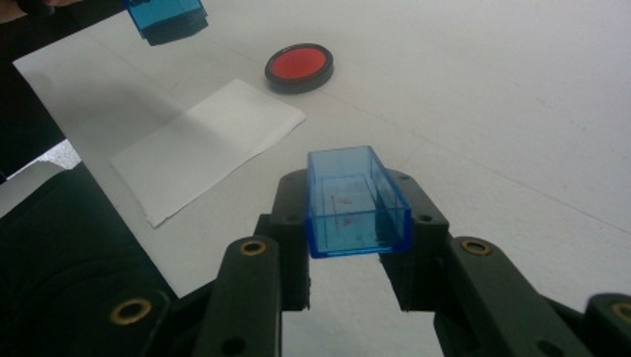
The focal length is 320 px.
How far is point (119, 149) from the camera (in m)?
0.305
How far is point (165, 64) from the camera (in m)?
0.390
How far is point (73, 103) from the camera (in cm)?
37.1
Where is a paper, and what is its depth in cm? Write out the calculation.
Location: (180, 159)
Edge pixels: (134, 192), (269, 97)
Span in the image = √((269 − 134)² + (192 − 97)²) = 165 px
True span ≈ 14.6 cm
Depth = focal length × true span ÷ span in the image = 320 × 14.6 ÷ 165 = 28.3 cm
